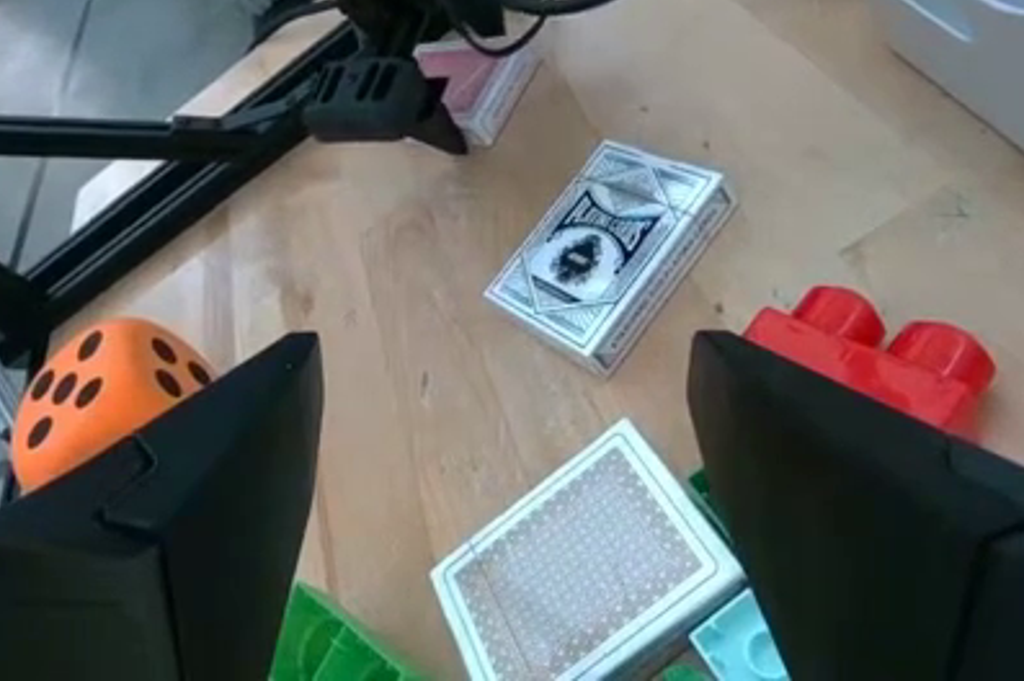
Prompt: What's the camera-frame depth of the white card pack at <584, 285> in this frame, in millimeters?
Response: 332 mm.

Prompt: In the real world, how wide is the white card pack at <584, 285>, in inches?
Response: 3.6 in.

